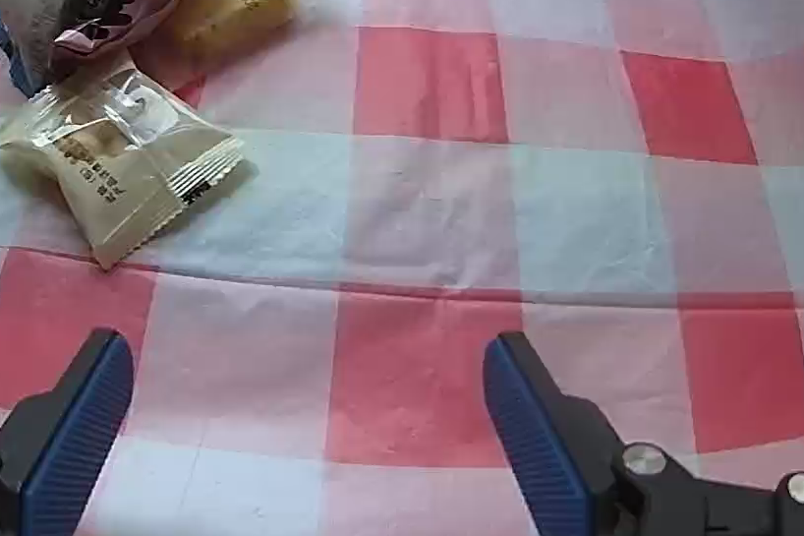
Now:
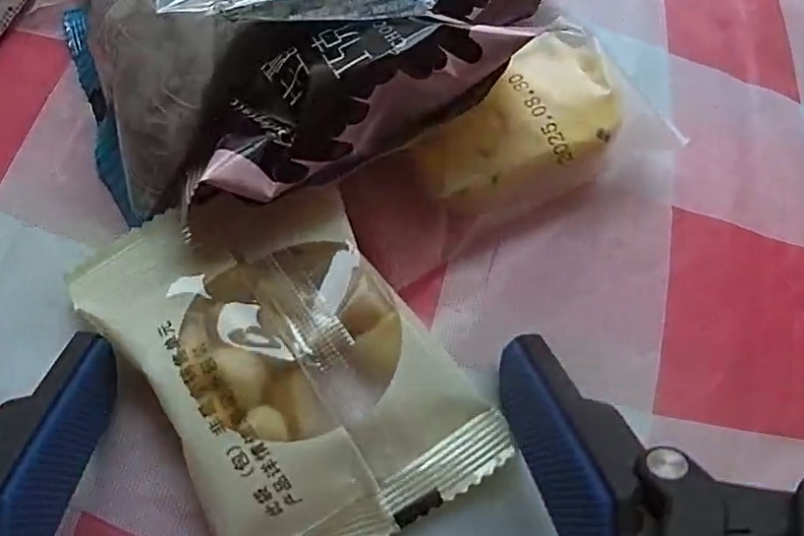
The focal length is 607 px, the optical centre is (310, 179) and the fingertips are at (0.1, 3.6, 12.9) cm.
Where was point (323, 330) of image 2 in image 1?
[126, 107]
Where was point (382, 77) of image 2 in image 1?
out of view
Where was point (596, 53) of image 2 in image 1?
out of view
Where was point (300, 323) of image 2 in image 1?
[114, 107]
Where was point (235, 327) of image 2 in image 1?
[82, 120]
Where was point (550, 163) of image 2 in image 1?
[246, 12]
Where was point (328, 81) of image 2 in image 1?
out of view
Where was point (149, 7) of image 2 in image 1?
out of view
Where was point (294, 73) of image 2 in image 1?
out of view
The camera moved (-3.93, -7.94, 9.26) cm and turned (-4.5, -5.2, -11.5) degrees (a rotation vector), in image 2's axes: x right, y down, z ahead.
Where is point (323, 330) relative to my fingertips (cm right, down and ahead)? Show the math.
In image 1: (126, 107)
Lens distortion: small
With the camera's turn undone = (126, 107) rotated by (4.5, 5.2, 11.5) degrees = (205, 31)
Disparity in y = 31 - 330 = -299 px
Pixels from centre = 31 - 179 = -148 px
Depth = (focal length · move down - pixels from centre · move ahead) / disparity = (607 · (-7.94) - (-148) · 9.26) / (-299) = (-4819.58 - (-1370.48)) / (-299) = -3449.1 / (-299) = 11.5 cm
Right of the camera = (x - centre x) · depth / focal length = (323 - 310) · 11.5 / 607 = 0.2 cm
Down from the camera = (y - centre y) · depth / focal length = (330 - 179) · 11.5 / 607 = 2.9 cm
From the fingertips = (right, down, depth) - fingertips = (0.2, 2.9, 11.5) - (0.1, 3.6, 12.9) = (0.1, -0.7, -1.4) cm
Would the fingertips close on that exact spot? maybe
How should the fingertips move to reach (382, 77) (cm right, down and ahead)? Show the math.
In image 1: out of view, so can't triangulate
Estimated depth ≈ 11.2 cm
Right of the camera = (x - centre x) · depth / focal length = (382 - 310) · 11.2 / 607 = 1.3 cm
Down from the camera = (y - centre y) · depth / focal length = (77 - 179) · 11.2 / 607 = -1.9 cm
From the fingertips = (right, down, depth) - fingertips = (1.3, -1.9, 11.2) - (0.1, 3.6, 12.9) = (1.2, -5.5, -1.7) cm
Would the fingertips close on that exact spot? no
